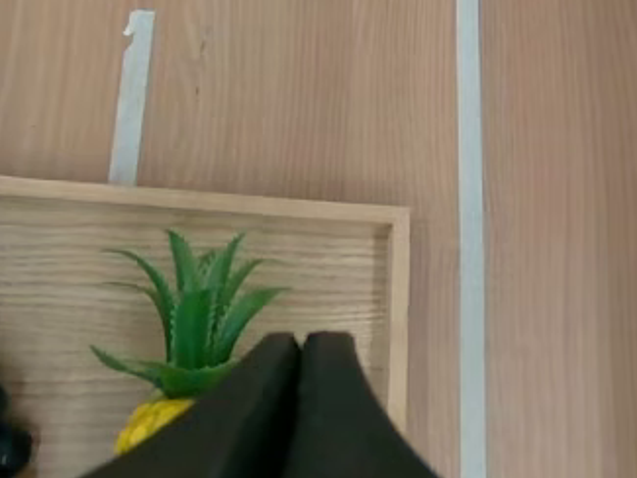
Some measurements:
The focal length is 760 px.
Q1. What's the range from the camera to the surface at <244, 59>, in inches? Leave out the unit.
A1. 14.6

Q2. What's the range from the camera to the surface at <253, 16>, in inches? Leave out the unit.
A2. 14.7

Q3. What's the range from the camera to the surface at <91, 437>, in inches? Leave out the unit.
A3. 13.0

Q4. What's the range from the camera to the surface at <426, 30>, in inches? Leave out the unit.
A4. 15.0

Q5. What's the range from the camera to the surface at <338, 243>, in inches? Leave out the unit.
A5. 13.8

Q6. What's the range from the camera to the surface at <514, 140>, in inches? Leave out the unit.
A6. 14.8

